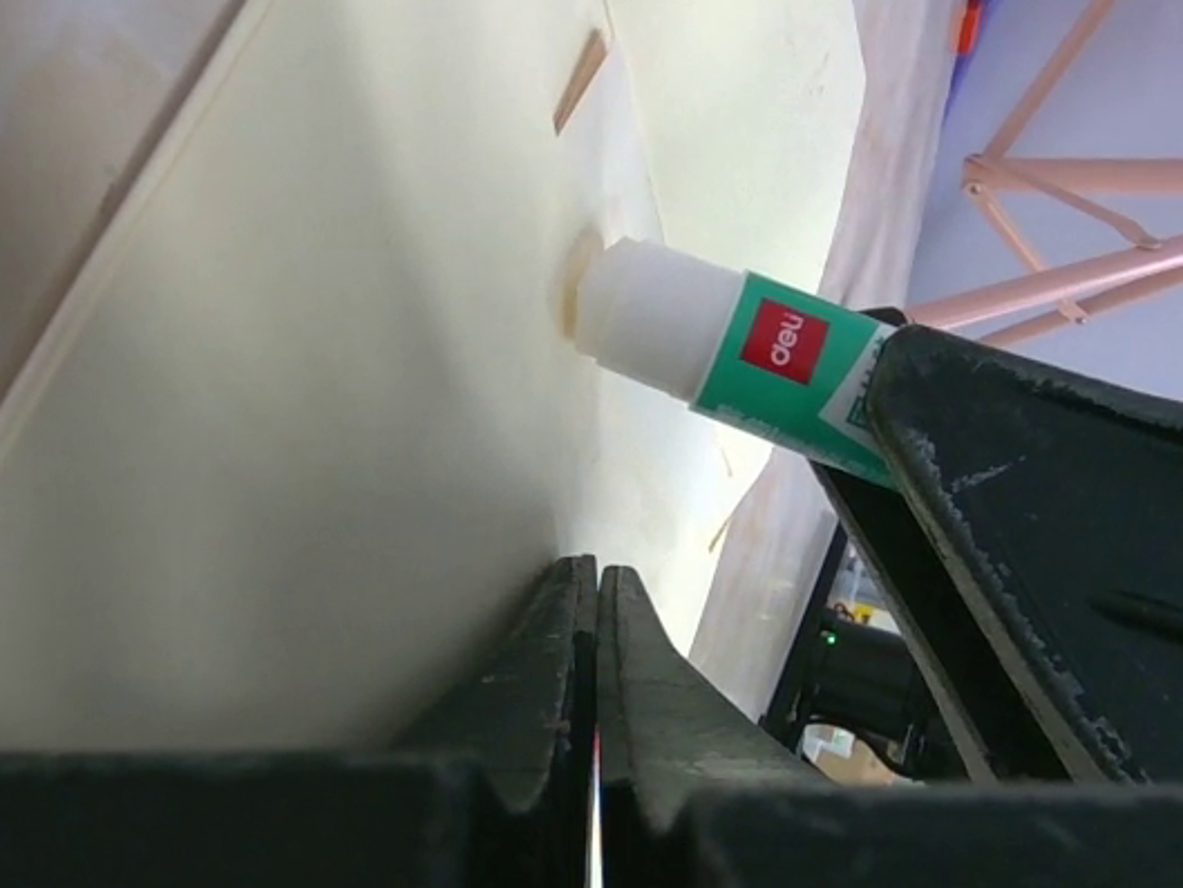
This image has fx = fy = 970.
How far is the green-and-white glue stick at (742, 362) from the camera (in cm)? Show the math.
Physical size: about 1.8 cm
Endpoints: (721, 419), (774, 281)
Apparent size = sqrt((774 - 721)^2 + (419 - 281)^2) = 148 px
Distance = focal length * physical size / apparent size = 970 * 1.8 / 148 = 11.8 cm
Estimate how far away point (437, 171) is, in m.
0.091
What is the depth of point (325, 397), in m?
0.084
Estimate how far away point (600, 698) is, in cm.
9.3
